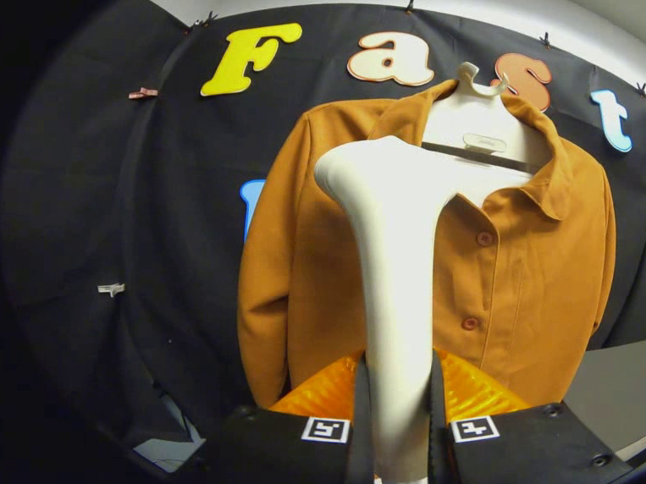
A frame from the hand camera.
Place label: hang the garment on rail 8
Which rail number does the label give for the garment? Rail 8
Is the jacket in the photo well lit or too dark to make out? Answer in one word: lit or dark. Lit
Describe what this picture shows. A gripper holds a smooth white T-shaped object in front of an orange-brown button-up jacket on a white hanger, with colourful letters on a black cloth behind.
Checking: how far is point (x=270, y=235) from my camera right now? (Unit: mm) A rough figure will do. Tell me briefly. I'd estimate 257 mm.
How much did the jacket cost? The photo can't show what the jacket cost.
